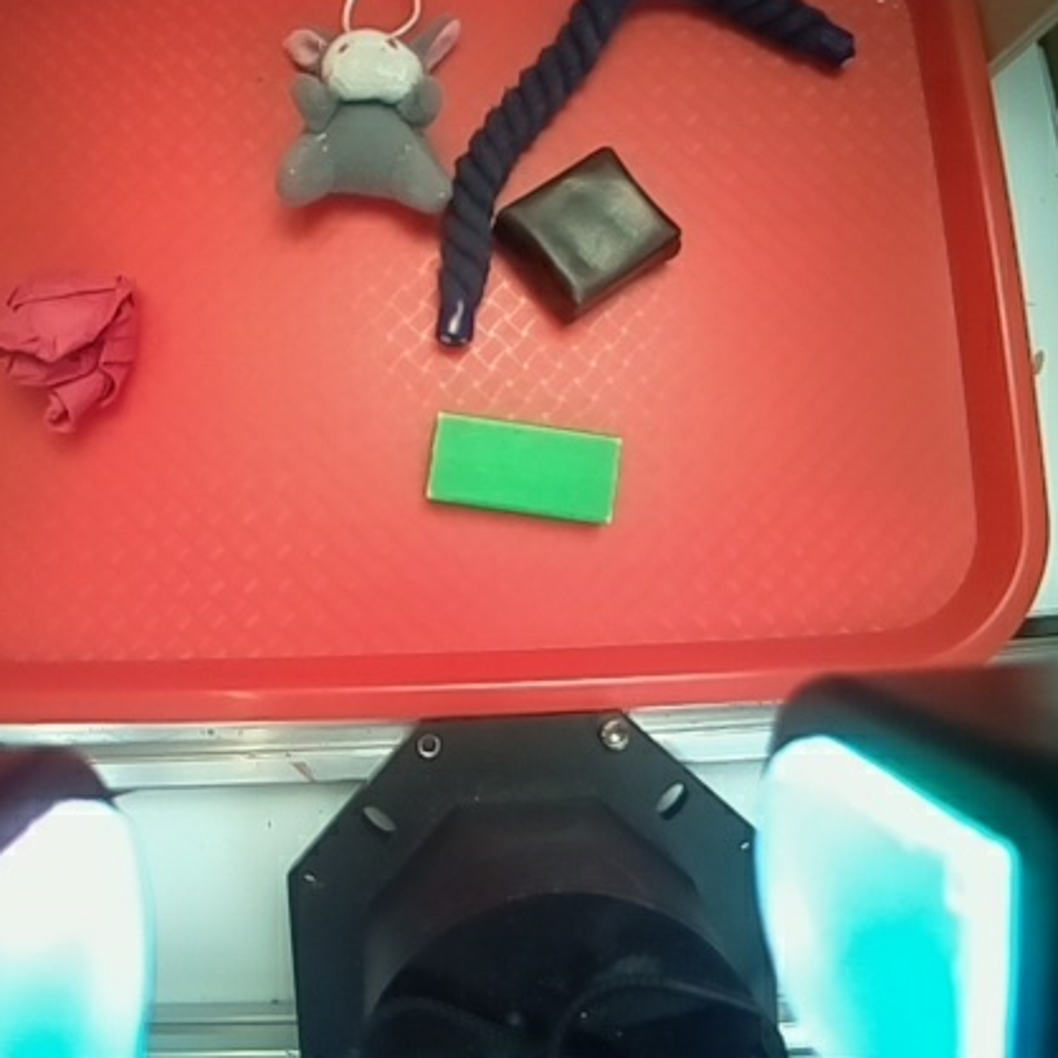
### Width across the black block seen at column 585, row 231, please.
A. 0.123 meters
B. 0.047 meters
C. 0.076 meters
B. 0.047 meters

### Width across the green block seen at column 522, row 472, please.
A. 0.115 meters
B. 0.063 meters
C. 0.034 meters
C. 0.034 meters

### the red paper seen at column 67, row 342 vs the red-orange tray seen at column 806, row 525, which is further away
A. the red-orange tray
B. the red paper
A. the red-orange tray

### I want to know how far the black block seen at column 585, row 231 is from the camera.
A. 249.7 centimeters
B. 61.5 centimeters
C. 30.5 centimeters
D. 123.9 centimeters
C. 30.5 centimeters

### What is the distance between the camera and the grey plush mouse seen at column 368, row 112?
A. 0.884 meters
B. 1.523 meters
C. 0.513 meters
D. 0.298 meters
D. 0.298 meters

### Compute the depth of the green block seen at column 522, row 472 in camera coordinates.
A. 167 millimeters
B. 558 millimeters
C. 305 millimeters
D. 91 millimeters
C. 305 millimeters

